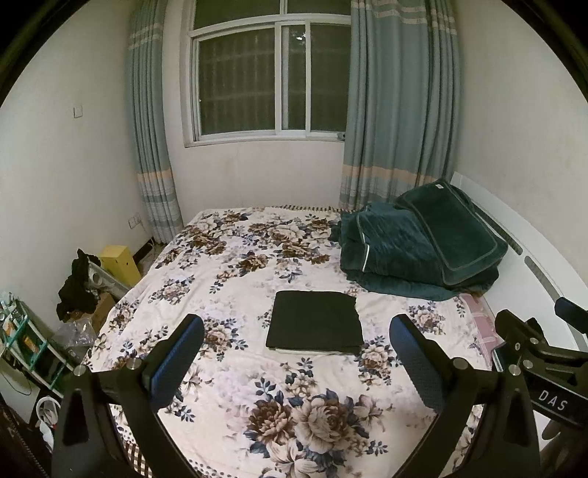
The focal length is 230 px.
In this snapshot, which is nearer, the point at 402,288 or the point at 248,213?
the point at 402,288

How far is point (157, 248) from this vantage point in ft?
6.572

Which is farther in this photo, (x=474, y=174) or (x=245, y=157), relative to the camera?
(x=245, y=157)

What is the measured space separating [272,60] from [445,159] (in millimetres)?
1526

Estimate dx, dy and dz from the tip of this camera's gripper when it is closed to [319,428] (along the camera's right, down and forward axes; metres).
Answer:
(0.063, 0.447, 0.325)

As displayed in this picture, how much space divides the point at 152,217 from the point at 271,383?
1861mm

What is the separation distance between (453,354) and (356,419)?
0.415 m

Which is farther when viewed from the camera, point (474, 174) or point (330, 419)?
point (474, 174)

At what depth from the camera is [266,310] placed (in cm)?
82.1

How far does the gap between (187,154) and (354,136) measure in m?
1.277

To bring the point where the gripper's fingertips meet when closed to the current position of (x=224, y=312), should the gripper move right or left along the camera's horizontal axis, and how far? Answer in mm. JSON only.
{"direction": "left", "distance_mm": 267}

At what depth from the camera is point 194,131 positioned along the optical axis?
158.8 centimetres

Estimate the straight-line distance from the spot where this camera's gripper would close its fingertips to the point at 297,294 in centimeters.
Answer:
76.9

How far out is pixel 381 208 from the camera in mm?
1085

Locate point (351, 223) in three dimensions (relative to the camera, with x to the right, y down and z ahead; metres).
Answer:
(0.268, -0.112, 1.064)

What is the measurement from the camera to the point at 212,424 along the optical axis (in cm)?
44.9

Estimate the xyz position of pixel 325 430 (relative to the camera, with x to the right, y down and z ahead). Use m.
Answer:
(0.079, 0.487, 0.451)

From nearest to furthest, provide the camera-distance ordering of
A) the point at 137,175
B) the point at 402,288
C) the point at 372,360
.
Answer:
1. the point at 372,360
2. the point at 402,288
3. the point at 137,175

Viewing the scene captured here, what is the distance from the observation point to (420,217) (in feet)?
3.233

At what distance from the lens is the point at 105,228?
1348 millimetres

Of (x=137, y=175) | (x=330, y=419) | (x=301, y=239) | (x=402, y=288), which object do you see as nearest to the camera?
(x=330, y=419)

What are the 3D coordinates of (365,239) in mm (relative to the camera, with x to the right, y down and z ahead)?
(302, -30, 946)

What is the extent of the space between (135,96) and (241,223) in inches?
54.97

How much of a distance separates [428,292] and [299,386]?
655mm

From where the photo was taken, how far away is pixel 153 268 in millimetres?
996

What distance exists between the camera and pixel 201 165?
5.306 feet

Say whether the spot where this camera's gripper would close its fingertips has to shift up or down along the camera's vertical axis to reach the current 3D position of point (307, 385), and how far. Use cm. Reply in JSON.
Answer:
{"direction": "down", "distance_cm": 36.9}
